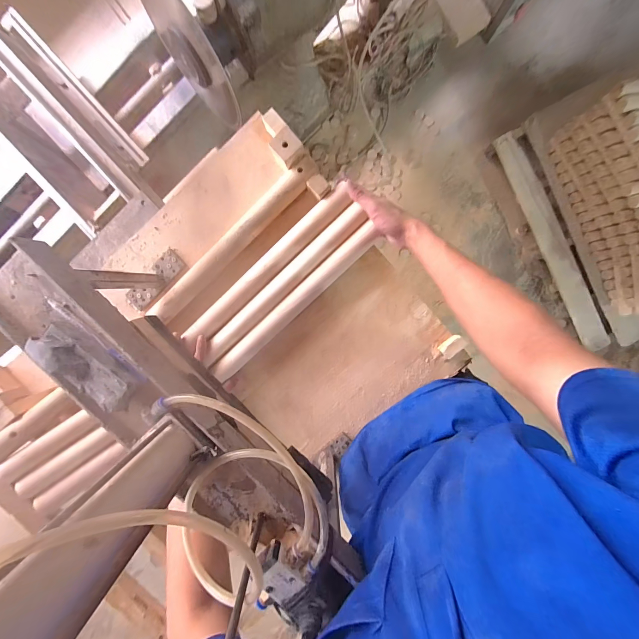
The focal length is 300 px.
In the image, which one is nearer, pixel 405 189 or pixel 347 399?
pixel 347 399

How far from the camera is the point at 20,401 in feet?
1.710

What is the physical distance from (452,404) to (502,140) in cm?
128.2

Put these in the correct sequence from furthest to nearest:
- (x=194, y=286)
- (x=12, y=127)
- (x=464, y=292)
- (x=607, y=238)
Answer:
(x=607, y=238) → (x=12, y=127) → (x=194, y=286) → (x=464, y=292)

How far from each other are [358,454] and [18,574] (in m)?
0.452

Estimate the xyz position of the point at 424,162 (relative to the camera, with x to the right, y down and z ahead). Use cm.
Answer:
(47.3, -70.3, 134.3)

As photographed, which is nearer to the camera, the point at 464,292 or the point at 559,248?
the point at 464,292

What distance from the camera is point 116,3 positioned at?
1.189 m

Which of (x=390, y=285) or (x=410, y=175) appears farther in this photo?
(x=410, y=175)

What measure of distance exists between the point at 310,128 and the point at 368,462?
131.4cm

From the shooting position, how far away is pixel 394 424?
542mm

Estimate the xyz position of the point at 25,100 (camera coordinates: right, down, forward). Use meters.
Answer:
(-0.737, -0.546, 0.752)

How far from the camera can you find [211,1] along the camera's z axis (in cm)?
55.8

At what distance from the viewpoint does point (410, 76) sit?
1340mm

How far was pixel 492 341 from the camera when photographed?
0.364 meters

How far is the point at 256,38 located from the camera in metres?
0.603

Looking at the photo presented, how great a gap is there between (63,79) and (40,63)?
8.9cm

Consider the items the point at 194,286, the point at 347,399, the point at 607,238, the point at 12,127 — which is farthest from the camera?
the point at 607,238

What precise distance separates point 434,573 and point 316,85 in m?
1.490

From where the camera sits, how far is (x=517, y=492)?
0.716 feet

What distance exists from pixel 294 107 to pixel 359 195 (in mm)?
979

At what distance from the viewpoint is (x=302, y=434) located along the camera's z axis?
1.988 feet

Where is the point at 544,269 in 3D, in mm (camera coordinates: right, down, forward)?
(1054, -231, 1404)
